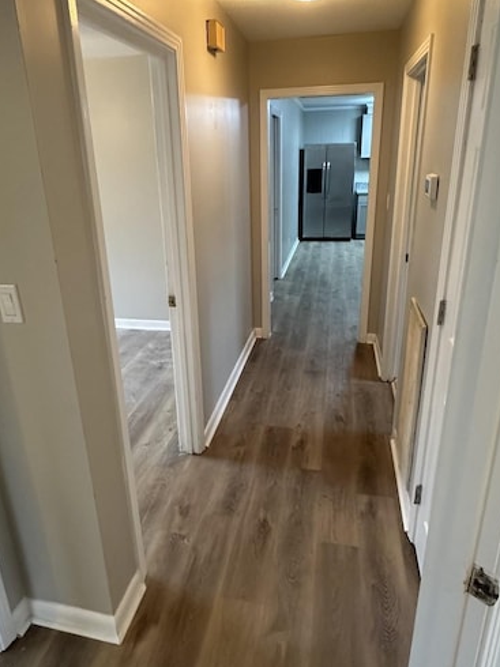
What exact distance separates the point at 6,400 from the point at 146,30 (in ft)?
4.39

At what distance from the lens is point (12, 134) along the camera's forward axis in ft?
3.44

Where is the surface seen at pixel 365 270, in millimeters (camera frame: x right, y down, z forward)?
(958, -541, 3858)

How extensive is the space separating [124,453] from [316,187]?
7.38 meters

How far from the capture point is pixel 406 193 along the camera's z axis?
112 inches

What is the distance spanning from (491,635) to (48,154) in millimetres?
1381

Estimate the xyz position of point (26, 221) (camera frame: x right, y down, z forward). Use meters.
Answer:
(-0.56, -0.28, 1.12)

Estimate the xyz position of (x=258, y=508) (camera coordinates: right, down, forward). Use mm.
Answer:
(33, 830, 2232)

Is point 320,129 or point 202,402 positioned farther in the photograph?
point 320,129

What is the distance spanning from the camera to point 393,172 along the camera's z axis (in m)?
3.44

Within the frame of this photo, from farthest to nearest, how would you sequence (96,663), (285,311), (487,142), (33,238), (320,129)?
(320,129) > (285,311) > (96,663) > (33,238) > (487,142)

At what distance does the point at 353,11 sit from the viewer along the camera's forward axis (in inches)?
109

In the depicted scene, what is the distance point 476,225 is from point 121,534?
1.51 metres

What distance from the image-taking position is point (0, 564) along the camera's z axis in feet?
4.94

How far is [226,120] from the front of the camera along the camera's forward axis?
2.89 meters

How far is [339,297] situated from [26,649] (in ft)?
14.4

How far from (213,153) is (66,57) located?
4.95ft

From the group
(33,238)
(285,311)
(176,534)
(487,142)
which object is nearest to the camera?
(487,142)

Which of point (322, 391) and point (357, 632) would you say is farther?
point (322, 391)

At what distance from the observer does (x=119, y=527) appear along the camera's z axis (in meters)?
1.61

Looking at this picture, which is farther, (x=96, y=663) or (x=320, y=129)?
(x=320, y=129)

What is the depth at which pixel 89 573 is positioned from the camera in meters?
1.54

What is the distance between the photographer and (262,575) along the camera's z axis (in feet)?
6.17
